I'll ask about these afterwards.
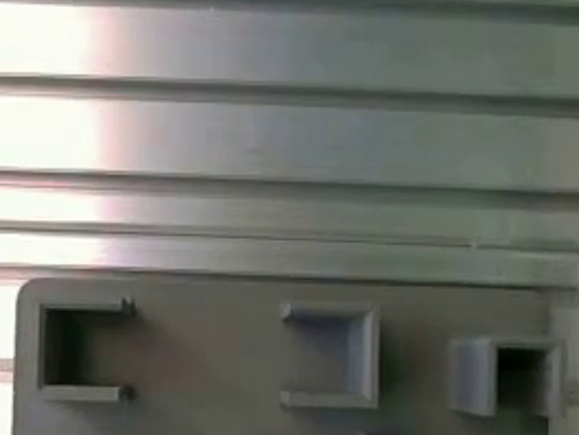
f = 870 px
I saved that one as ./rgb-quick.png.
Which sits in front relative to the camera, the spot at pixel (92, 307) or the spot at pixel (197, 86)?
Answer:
Closer: the spot at pixel (92, 307)
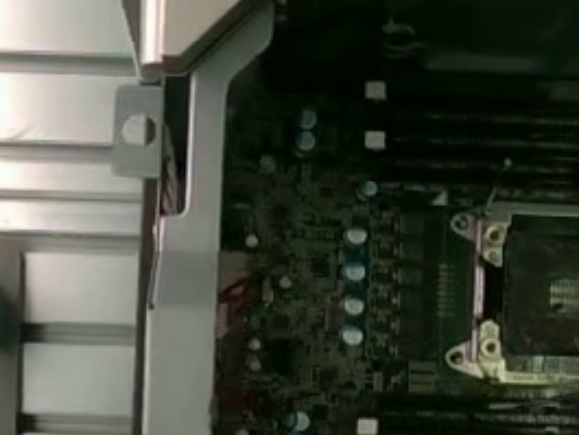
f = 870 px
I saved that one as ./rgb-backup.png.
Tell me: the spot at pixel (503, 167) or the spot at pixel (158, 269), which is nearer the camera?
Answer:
The spot at pixel (158, 269).
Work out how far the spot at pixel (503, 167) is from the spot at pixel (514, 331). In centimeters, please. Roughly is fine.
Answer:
7 cm or so.
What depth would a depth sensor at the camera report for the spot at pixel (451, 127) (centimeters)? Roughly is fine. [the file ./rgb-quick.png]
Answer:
38 cm or so.
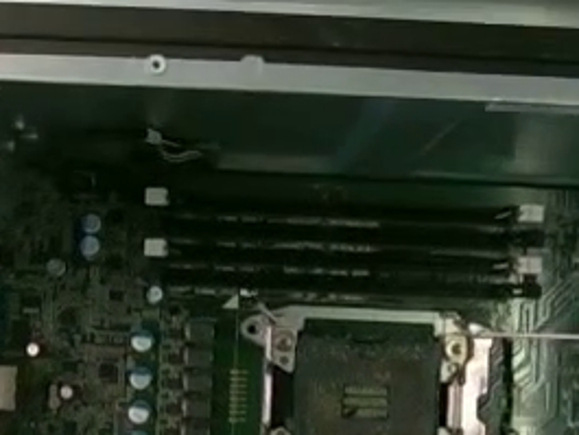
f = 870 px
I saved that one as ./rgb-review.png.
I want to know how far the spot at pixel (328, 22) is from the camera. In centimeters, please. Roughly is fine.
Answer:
It's about 21 cm away.
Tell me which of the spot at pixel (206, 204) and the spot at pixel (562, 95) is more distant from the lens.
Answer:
My answer is the spot at pixel (206, 204).
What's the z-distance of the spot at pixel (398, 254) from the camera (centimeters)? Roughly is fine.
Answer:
36 cm, roughly.
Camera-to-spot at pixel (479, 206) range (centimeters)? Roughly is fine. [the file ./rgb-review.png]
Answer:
The depth is 37 cm.
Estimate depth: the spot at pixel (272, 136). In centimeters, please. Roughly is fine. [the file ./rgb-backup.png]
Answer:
Roughly 37 cm from the viewpoint.
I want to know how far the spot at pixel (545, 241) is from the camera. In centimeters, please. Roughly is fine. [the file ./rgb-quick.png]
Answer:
Approximately 38 cm.
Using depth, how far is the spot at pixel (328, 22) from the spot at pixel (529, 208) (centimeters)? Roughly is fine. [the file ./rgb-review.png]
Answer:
I get 17 cm.
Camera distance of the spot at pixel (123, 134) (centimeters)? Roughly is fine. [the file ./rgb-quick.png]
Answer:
That's 37 cm.
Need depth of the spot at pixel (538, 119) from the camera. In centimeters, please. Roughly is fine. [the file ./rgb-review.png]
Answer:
24 cm.
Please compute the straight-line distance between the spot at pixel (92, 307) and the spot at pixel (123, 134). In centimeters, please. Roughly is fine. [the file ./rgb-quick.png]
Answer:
~9 cm
